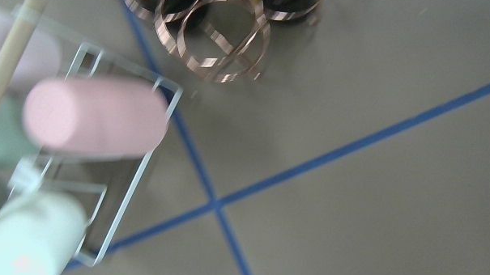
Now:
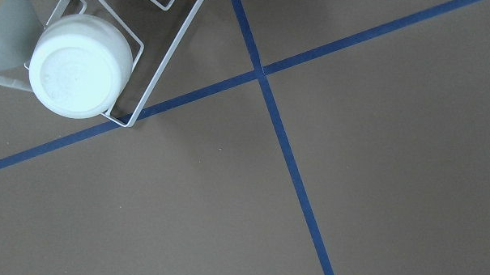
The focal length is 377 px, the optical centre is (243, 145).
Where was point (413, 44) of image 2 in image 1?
[357, 170]
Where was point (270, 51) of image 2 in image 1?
[223, 184]
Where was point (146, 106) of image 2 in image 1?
[112, 242]
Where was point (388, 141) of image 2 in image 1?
[343, 266]
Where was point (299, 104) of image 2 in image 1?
[253, 234]
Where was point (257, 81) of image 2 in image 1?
[213, 213]
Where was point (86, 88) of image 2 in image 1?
out of view
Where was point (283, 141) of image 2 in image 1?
[240, 270]
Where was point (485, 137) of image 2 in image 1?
[440, 257]
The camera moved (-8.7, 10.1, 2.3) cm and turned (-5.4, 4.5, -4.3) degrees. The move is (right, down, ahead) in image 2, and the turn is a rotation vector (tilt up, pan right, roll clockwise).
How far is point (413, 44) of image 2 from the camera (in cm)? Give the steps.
Same point in image 1: (357, 170)
Lens distortion: small
With the camera's turn undone = (357, 170) rotated by (5.4, -4.5, 4.3) degrees = (324, 141)
Parallax in y = 141 − 44 = 97 px
Pixels from centre = 141 − 145 = -4 px
Depth = (focal length × move down − pixels from centre × move ahead) / parallax = (377 × 10.1 − (-4) × 2.3) / 97 = (3807.7 − (-9.2)) / 97 = 3816.9 / 97 = 39.3 cm
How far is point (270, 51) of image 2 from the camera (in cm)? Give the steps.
Same point in image 1: (223, 184)
Lens distortion: small
With the camera's turn undone = (223, 184) rotated by (5.4, -4.5, 4.3) degrees = (192, 146)
Parallax in y = 146 − 51 = 95 px
Pixels from centre = 146 − 145 = 1 px
Depth = (focal length × move down − pixels from centre × move ahead) / parallax = (377 × 10.1 − 1 × 2.3) / 95 = (3807.7 − 2.3) / 95 = 3805.4 / 95 = 40.1 cm
